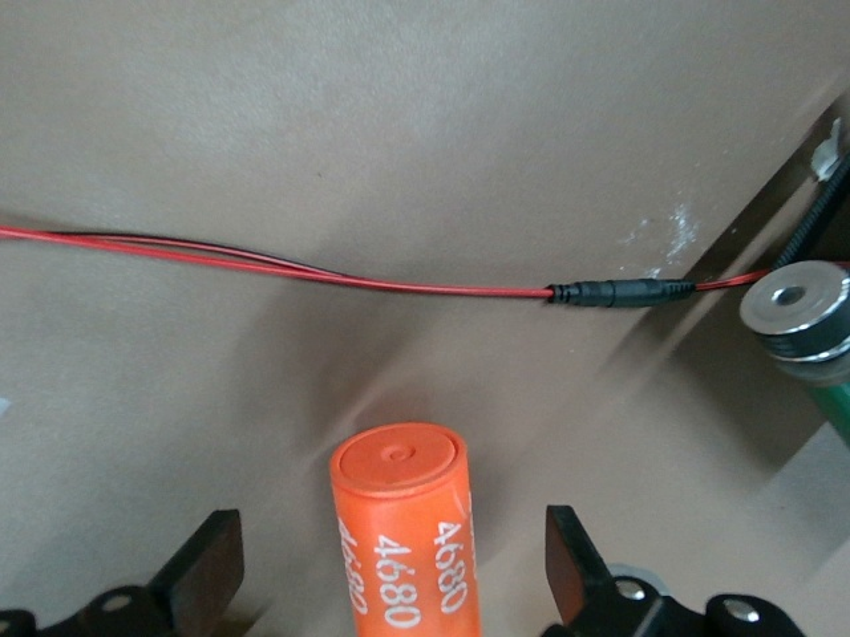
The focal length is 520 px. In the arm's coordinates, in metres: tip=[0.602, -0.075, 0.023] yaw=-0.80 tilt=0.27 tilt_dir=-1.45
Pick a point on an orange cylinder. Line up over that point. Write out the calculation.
Orange cylinder: pixel (397, 531)
Going straight down, the gripper lands at: (396, 518)
Offset right in the picture: about -0.001 m
Offset up in the picture: about 0.004 m
Picture right, in the arm's axes = (cos(yaw), sin(yaw)) = (cos(-0.80), sin(-0.80)) = (0.697, -0.717)
Picture up, in the arm's axes = (-sin(yaw), cos(yaw)) = (0.717, 0.697)
Move = offset right * picture right + offset up * picture up = -0.001 * (0.697, -0.717) + 0.004 * (0.717, 0.697) = (0.002, 0.004) m
Goal = tip + move = (0.602, -0.075) + (0.002, 0.004) = (0.604, -0.071) m
Length of the move = sqrt(0.002^2 + 0.004^2) = 0.004 m
Lined up before moving (within 0.02 m)? 0.004 < 0.02, so yes
